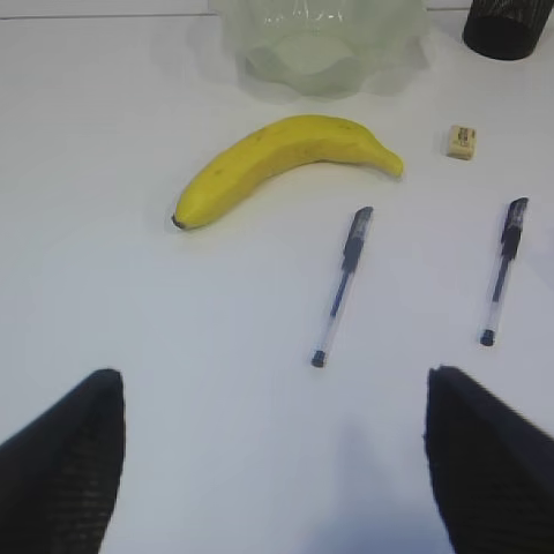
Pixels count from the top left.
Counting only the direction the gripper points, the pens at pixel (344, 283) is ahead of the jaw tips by 28.5 centimetres.
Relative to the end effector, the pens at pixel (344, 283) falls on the right.
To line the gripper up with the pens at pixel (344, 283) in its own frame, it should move 5.5 centimetres right and 9.6 centimetres down.
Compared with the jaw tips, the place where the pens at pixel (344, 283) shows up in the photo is higher.
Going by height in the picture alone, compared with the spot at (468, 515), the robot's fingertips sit higher.
